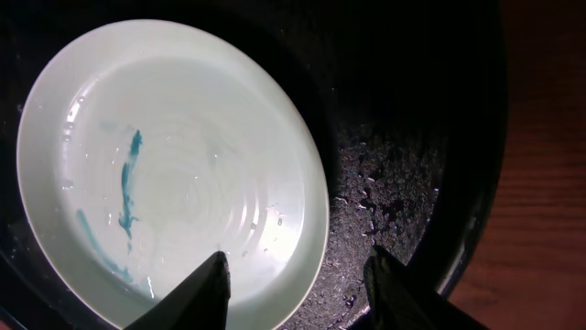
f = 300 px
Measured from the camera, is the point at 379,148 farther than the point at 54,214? no
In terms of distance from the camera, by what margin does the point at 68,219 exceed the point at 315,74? Around 51 millimeters, I think.
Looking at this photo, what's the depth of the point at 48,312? I'd estimate 218 millimeters.
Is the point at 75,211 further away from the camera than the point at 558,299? yes
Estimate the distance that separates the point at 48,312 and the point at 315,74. About 256 millimeters.
